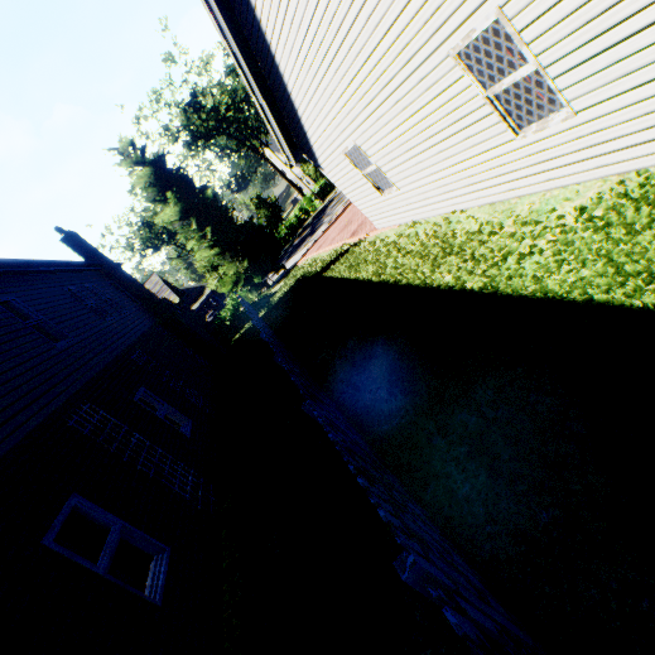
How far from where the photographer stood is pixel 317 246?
22.9 meters

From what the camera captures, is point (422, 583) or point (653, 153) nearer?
point (422, 583)

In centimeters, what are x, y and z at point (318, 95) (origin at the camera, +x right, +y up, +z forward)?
(-21, 500, 888)

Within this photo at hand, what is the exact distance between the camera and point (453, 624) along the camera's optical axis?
1761 mm

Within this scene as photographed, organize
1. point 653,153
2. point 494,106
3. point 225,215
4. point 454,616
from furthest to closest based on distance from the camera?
1. point 225,215
2. point 494,106
3. point 653,153
4. point 454,616

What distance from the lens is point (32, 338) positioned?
7945 millimetres

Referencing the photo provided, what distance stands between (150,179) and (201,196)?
12.5ft

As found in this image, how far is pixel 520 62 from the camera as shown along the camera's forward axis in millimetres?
5494

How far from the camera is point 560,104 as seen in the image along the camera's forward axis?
5.63 m

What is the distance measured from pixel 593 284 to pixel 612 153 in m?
2.04

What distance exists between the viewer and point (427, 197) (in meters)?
9.30

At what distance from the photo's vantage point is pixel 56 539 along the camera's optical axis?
16.0ft

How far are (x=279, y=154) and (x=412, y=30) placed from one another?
6062 centimetres

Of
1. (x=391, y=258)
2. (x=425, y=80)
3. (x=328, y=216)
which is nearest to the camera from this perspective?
(x=425, y=80)

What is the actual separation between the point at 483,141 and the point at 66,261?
506 inches

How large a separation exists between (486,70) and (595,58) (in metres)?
2.11

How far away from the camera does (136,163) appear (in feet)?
89.7

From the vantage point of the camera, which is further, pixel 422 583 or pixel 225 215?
pixel 225 215

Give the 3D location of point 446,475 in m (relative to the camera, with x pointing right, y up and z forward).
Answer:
(1.21, -1.51, 4.15)

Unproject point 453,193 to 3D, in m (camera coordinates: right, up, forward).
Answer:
(2.54, 2.70, 8.43)

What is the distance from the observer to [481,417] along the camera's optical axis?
13.7ft

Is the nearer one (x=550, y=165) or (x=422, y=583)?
(x=422, y=583)

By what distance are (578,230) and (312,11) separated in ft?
18.0
